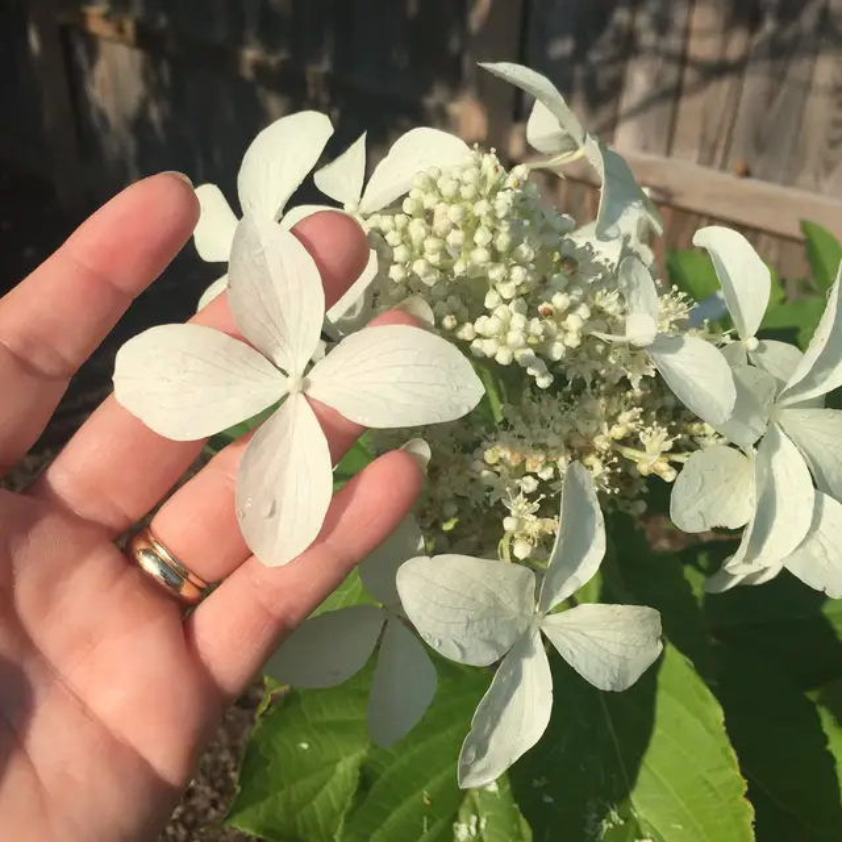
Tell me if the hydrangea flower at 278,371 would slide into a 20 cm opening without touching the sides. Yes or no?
Yes.
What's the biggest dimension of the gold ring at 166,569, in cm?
Best guess, 2.1 cm.
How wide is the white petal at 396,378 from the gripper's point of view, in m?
Best guess: 0.018 m.
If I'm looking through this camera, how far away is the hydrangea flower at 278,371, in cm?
The hydrangea flower at 278,371 sits about 27.2 cm away.
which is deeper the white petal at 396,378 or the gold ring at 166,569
The gold ring, I'd say.
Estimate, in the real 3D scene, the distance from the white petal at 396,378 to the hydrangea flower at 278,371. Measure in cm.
They're about 2.7 cm apart.
